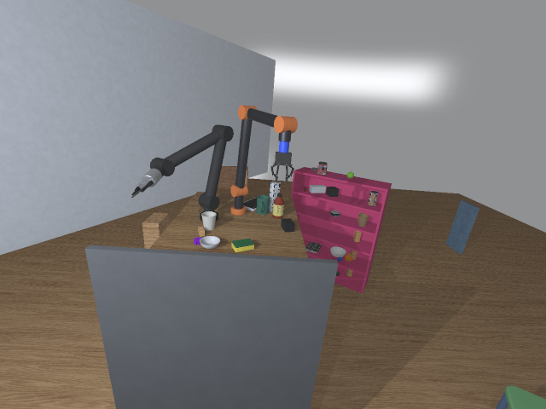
Prompt: Is the cup at x=209, y=220 further back in the scene than the bottle at x=278, y=207? Answer yes or no.
Response: no

Prompt: How far into the scene is the sponge at x=242, y=244, counting from the camera? Reply in plain English.
Response: 1.17 metres.

Prompt: Please tell me the depth of point x=281, y=213 as seen from the camera. Reply in plain English.
Response: Approximately 1.56 metres.

Prompt: Estimate how far from the lens point x=336, y=194 is. Reply in plain English.
Response: 2.38 metres, roughly.

Prompt: What is the depth value of point x=16, y=406? Reply in plain English.
Response: It's 1.31 metres away.

Prompt: How far away from the viewer does point x=279, y=198 sit? Reply in plain English.
Response: Depth: 1.53 metres.

Prompt: Has point x=156, y=216 got more than 4.7 metres of space between it and the camera? Answer yes or no.
Response: no

Prompt: is point x=271, y=271 closer than 1 metre to the camera
Answer yes or no.
Response: yes

